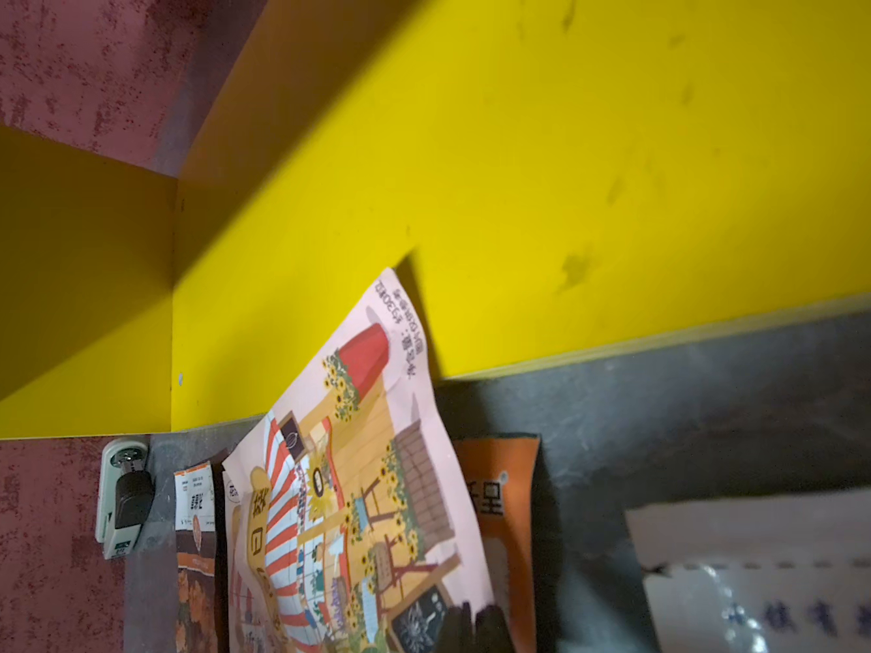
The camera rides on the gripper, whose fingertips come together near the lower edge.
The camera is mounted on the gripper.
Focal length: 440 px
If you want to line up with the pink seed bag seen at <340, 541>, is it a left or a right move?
From what I can see, left.
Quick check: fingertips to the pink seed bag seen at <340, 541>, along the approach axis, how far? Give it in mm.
51 mm from the fingertips.
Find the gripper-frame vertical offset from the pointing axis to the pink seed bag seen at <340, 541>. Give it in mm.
It's 27 mm down in the gripper's frame.
